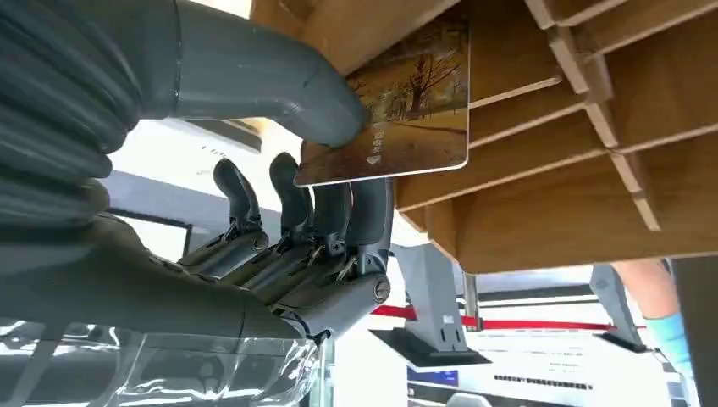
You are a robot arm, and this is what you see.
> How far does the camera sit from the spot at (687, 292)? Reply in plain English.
From where the picture was taken, the spot at (687, 292) is about 20.8 cm away.
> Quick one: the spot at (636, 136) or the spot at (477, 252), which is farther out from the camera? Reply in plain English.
Of the spot at (477, 252) and the spot at (636, 136), the one farther from the camera is the spot at (477, 252).
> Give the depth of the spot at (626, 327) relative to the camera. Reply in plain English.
From where the picture was taken, the spot at (626, 327) is about 242.7 cm away.
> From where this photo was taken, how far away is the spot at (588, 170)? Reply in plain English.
The camera sees the spot at (588, 170) at a depth of 17.8 cm.
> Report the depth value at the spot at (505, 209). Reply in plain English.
The z-distance from the camera to the spot at (505, 209) is 20.1 cm.
